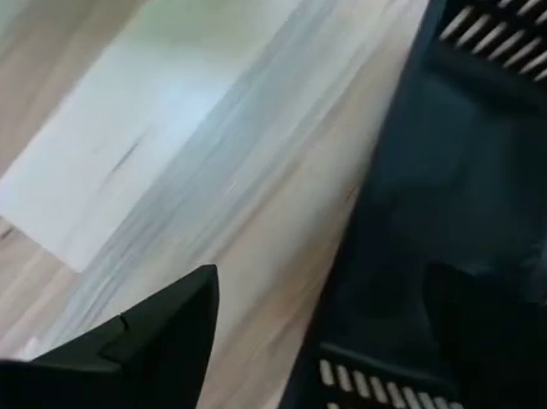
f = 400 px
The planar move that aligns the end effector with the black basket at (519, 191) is 8.6 centimetres right and 0.7 centimetres up.
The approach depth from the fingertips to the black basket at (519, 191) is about 6.1 centimetres.
